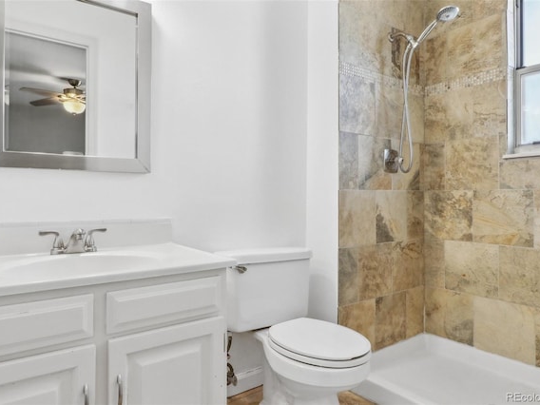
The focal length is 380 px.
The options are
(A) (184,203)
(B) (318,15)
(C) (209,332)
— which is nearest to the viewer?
(C) (209,332)

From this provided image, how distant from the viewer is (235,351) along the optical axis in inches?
75.7

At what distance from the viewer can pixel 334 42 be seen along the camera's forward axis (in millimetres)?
2038

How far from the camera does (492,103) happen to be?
215cm

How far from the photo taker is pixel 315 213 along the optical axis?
84.9 inches

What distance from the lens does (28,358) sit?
953 millimetres

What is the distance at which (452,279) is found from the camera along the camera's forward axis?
2.34 metres

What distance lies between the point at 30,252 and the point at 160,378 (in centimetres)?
69

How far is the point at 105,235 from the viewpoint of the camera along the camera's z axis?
1525 mm

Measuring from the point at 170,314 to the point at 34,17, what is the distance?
48.4 inches

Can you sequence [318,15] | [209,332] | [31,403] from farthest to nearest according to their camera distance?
[318,15]
[209,332]
[31,403]

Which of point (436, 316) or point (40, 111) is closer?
point (40, 111)

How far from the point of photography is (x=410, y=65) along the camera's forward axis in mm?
2387

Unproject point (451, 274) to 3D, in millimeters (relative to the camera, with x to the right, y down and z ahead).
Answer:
(1111, 441, 2341)

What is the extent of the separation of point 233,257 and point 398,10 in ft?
5.90

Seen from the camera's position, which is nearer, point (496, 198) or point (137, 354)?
point (137, 354)

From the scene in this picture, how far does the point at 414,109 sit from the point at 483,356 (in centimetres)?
151

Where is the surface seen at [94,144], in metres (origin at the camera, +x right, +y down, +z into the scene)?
(-0.72, -0.24, 1.54)

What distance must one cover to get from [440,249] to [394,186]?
53 centimetres

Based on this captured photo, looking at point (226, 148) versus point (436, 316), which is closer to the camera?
point (226, 148)

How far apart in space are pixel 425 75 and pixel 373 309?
60.0 inches

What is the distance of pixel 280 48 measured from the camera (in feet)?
6.88

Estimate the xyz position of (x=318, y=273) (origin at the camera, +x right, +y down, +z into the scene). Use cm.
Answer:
(27, 40, 212)
